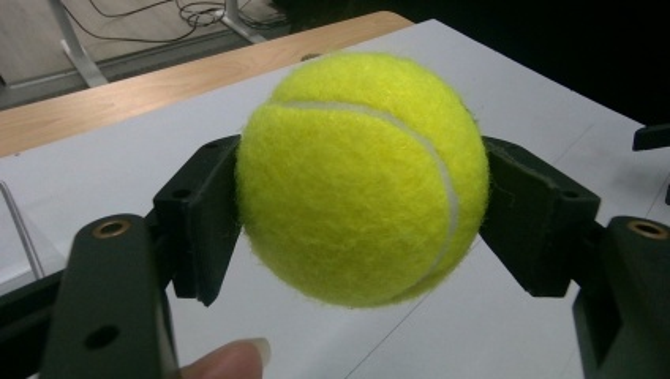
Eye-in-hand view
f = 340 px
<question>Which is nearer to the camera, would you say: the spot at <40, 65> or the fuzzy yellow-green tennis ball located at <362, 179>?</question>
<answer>The fuzzy yellow-green tennis ball located at <362, 179>.</answer>
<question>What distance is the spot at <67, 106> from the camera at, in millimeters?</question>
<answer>361 millimeters.</answer>
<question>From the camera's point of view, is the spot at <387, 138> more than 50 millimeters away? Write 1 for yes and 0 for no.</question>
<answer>1</answer>
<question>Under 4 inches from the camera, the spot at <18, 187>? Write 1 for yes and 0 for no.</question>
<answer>0</answer>
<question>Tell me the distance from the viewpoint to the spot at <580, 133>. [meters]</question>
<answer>0.419 meters.</answer>
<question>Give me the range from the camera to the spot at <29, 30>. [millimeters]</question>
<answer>1647 millimeters.</answer>
